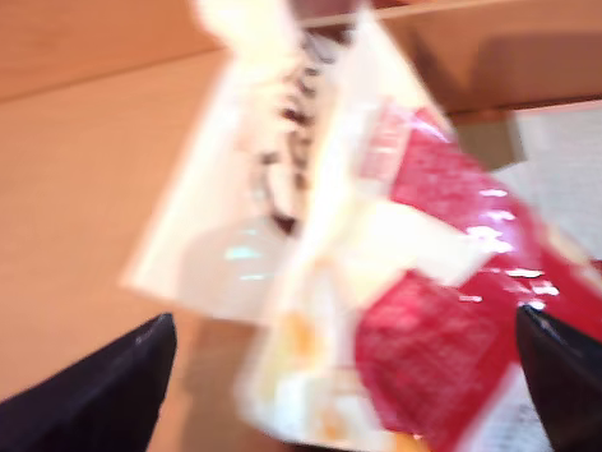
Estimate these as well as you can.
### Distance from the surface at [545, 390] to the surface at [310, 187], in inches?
~3.0 in

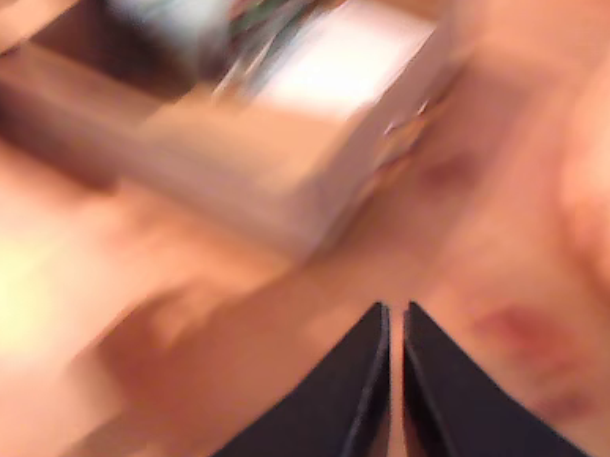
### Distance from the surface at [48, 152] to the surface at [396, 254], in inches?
~8.8 in

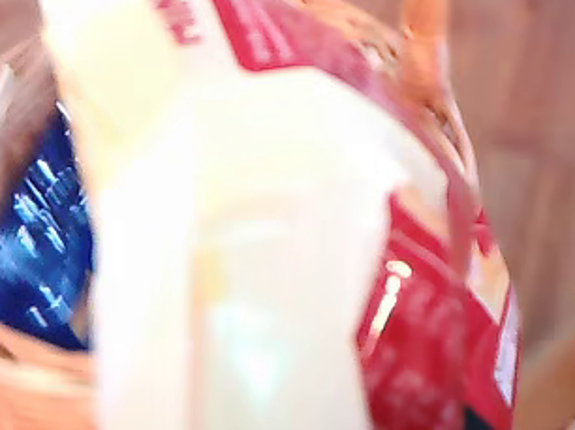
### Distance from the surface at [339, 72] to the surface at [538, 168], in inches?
~13.8 in

